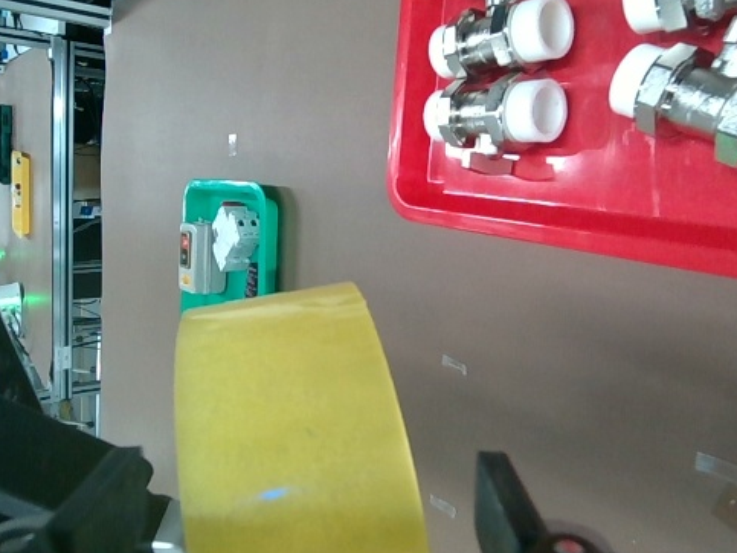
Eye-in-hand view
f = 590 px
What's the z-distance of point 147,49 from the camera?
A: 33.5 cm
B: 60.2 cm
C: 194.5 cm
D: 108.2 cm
D

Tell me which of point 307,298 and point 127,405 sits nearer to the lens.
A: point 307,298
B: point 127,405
A

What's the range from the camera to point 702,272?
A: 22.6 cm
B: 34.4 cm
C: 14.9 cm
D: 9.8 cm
B

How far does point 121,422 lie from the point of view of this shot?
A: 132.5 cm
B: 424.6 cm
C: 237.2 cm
A

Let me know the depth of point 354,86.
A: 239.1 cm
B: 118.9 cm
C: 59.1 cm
C

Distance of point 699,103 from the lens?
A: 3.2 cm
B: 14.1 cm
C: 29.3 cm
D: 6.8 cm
C

